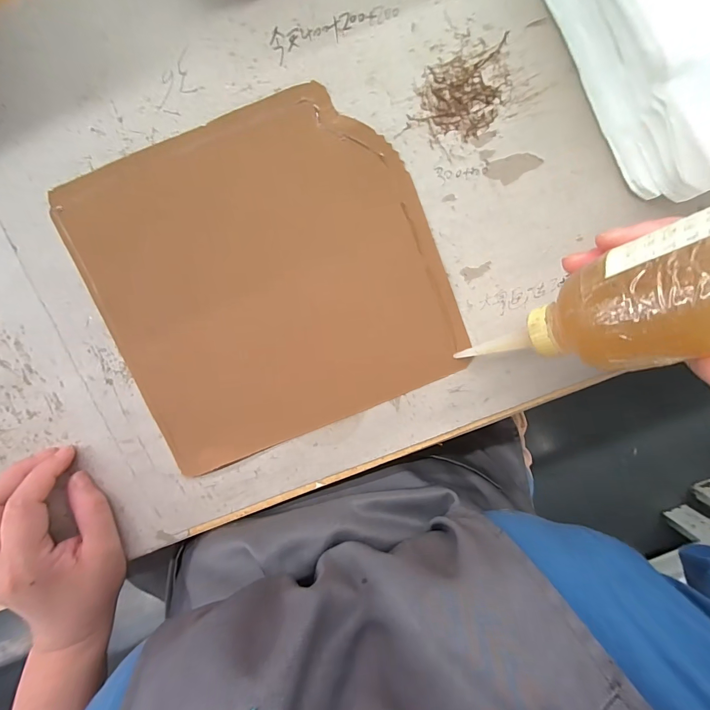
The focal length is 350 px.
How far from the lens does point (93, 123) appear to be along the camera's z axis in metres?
0.233

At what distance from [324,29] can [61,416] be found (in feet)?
1.082

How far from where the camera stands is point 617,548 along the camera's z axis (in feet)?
0.719

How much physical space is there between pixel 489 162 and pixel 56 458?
37.2 cm

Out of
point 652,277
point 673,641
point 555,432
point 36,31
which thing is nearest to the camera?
point 652,277

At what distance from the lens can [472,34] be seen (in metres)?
0.229

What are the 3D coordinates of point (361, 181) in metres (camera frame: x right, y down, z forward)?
(0.004, -0.119, 0.242)

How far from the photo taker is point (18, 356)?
0.853 ft

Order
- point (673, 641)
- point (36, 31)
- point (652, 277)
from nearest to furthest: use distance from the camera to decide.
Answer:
point (652, 277), point (673, 641), point (36, 31)

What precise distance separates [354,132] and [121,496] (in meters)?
0.318

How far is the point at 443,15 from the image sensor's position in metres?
0.227

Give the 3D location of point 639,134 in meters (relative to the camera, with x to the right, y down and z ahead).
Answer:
(0.176, -0.136, 0.219)

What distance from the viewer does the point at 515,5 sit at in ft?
0.741

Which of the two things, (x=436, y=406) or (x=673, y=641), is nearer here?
(x=673, y=641)

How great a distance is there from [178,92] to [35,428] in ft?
0.866

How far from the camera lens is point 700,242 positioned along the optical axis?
0.434ft

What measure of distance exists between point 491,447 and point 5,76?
1.601 ft

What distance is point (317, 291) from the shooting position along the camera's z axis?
9.91 inches

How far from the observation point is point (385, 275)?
0.828 ft

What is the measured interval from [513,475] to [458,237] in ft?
0.877

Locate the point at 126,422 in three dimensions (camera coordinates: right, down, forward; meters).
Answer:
(-0.172, 0.051, 0.265)

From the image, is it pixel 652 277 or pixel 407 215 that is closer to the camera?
pixel 652 277

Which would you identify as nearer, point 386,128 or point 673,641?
point 673,641
